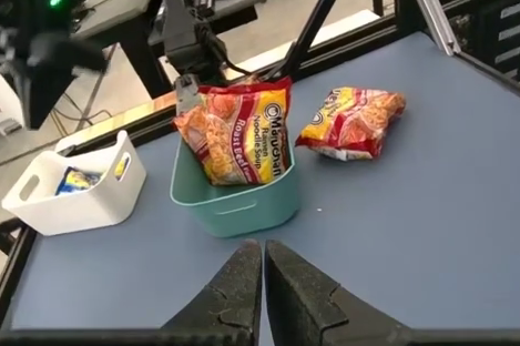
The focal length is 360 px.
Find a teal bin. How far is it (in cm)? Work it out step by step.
Pixel: (234, 210)
Edge pixels: (171, 186), (298, 194)
Span in the image = √((298 − 171)² + (194 − 186)²) = 127 px
Real span ≈ 14.8 cm
Distance from the camera = focal length × real span ÷ span in the image = 360 × 14.8 ÷ 127 = 42.0 cm
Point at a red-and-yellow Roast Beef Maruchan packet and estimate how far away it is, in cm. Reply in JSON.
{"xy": [345, 131], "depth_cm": 43.7}
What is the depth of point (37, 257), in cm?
55.9
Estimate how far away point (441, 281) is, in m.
0.31
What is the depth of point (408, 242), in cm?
35.2
